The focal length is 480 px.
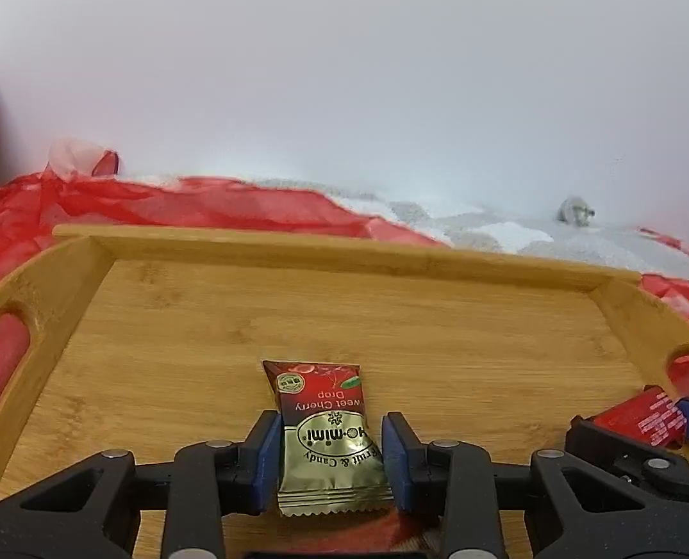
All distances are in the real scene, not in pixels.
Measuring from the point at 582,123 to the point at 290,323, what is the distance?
0.375m

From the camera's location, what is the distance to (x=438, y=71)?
397 millimetres

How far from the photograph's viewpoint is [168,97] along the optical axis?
40.0 centimetres

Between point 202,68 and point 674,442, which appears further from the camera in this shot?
point 202,68

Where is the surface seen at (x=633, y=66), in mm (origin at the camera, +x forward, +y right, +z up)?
(382, 290, 218)

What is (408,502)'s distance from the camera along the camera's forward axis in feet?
0.328

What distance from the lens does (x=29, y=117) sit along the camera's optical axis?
1.289ft

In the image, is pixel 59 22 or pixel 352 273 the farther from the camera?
pixel 59 22

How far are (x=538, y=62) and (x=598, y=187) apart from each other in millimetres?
156

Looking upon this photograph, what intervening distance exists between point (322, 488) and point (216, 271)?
0.498 ft

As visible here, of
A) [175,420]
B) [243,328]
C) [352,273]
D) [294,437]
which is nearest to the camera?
[294,437]

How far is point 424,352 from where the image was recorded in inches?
8.63

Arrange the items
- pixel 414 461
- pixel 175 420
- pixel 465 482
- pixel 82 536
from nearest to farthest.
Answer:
pixel 82 536 → pixel 465 482 → pixel 414 461 → pixel 175 420

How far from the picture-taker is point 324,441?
14.3 cm

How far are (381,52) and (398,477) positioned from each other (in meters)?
0.374

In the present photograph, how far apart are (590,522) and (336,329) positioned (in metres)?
0.169

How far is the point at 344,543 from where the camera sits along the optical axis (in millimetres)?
131

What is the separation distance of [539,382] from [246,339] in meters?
0.138

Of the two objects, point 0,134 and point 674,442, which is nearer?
point 674,442

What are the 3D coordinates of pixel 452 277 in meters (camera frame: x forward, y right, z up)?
(0.270, 0.062, 0.001)

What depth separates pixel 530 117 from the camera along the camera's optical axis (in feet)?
1.377

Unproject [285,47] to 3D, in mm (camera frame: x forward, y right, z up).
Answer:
(382, -50, 204)

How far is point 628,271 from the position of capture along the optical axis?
0.276 meters
